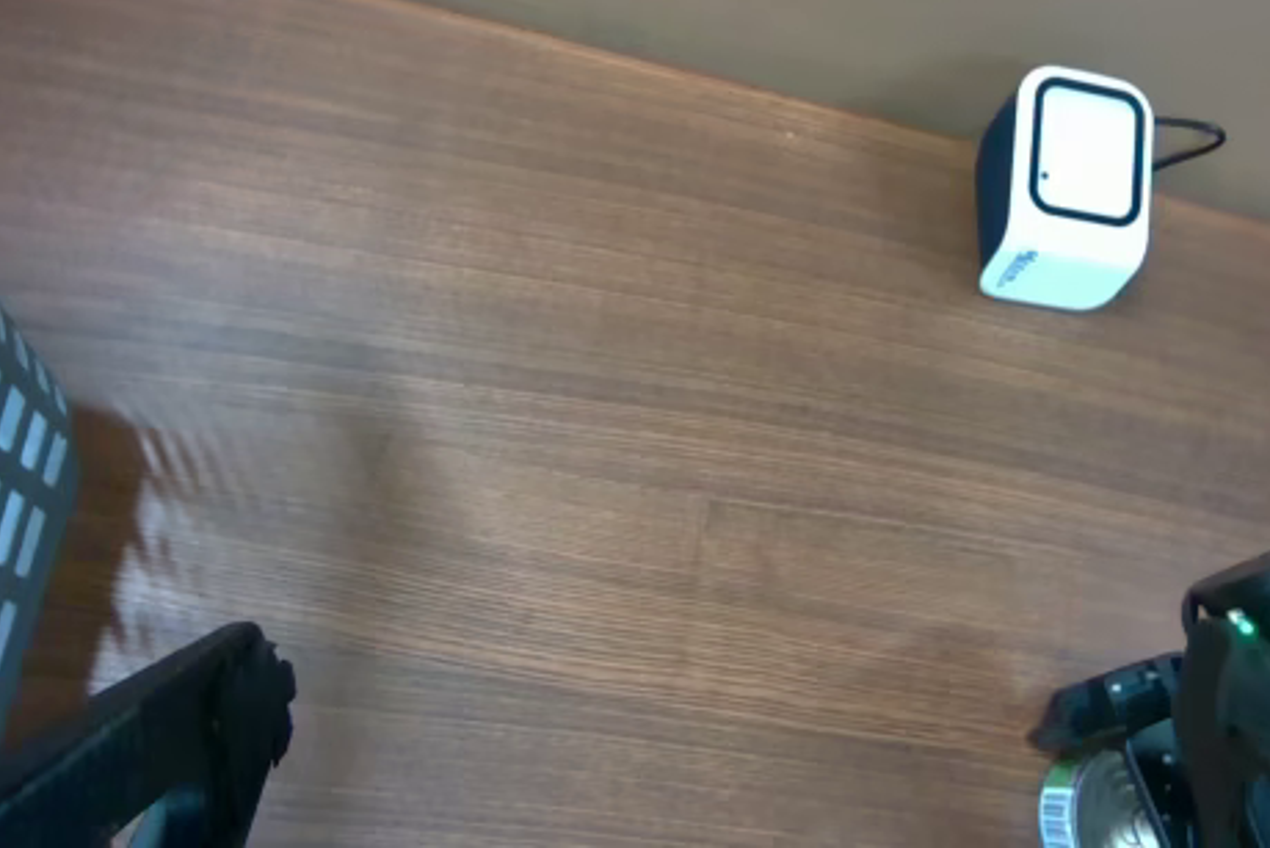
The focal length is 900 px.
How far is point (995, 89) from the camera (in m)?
0.584
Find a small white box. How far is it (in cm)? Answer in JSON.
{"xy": [1064, 169], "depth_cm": 51.5}
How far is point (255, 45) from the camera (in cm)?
52.4
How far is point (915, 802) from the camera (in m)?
0.421
